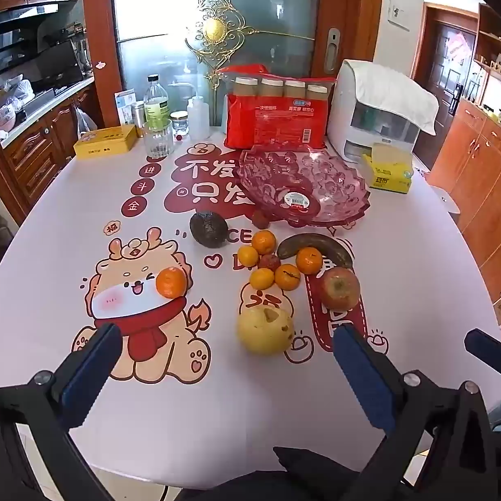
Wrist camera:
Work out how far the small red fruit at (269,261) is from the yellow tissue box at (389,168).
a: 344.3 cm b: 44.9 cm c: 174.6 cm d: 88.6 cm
b
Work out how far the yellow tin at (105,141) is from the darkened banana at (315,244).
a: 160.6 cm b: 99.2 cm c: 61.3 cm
c
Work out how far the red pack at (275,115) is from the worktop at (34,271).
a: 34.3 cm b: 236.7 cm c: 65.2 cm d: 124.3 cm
c
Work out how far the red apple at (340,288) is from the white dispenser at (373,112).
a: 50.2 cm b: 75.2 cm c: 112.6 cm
a
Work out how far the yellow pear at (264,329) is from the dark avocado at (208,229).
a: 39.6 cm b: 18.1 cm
b
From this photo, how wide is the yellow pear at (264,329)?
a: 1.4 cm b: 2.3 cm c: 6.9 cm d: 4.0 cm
c
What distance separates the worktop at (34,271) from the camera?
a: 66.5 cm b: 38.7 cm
b
